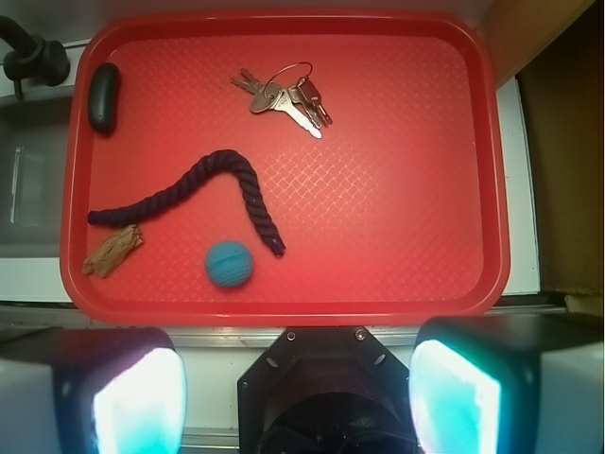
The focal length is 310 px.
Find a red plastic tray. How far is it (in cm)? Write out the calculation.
Pixel: (388, 208)
Endpoints: (67, 167), (502, 167)
Apparent span = 502 - 67 = 435 px
True span ≈ 40.6 cm
Distance from the camera = focal length * true span / apparent span = 310 * 40.6 / 435 = 28.9 cm
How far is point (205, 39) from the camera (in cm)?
31.1
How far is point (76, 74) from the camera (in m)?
0.300
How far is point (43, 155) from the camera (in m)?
0.310
